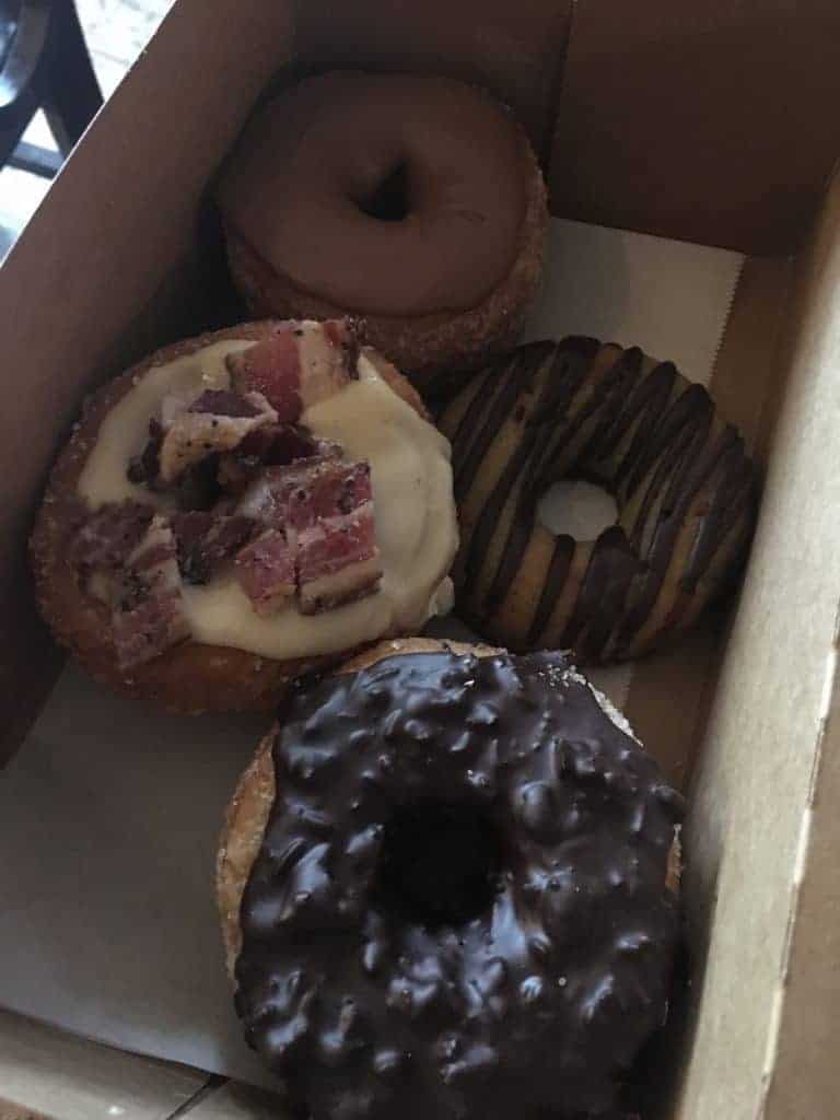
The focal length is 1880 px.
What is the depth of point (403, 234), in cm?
46.3
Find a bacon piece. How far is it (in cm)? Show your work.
Location: (322, 527)
Endpoints: (292, 466), (356, 598)
Apparent span = √((356 - 292)² + (598 - 466)²) = 147 px
Actual span ≈ 3.3 cm
Distance from the camera = focal length × actual span / apparent span = 1880 × 3.3 / 147 = 42.2 cm
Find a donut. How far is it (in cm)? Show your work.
Location: (243, 515)
Endpoints: (45, 616), (428, 421)
Apparent span = √((428 - 45)² + (616 - 421)²) = 430 px
Actual span ≈ 9.7 cm
Distance from the camera = focal length × actual span / apparent span = 1880 × 9.7 / 430 = 42.4 cm
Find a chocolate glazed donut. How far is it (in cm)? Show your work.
Location: (389, 216)
Endpoints: (235, 148), (538, 280)
Apparent span = √((538 - 235)² + (280 - 148)²) = 331 px
Actual span ≈ 8.2 cm
Distance from the camera = focal length × actual span / apparent span = 1880 × 8.2 / 331 = 46.6 cm
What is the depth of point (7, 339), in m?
0.399
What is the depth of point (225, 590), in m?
0.422
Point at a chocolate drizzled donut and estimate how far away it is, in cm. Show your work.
Location: (608, 452)
Endpoints: (559, 343), (628, 655)
Apparent span = √((628 - 559)² + (655 - 343)²) = 320 px
Actual span ≈ 8.0 cm
Distance from the camera = focal length × actual span / apparent span = 1880 × 8.0 / 320 = 47.0 cm
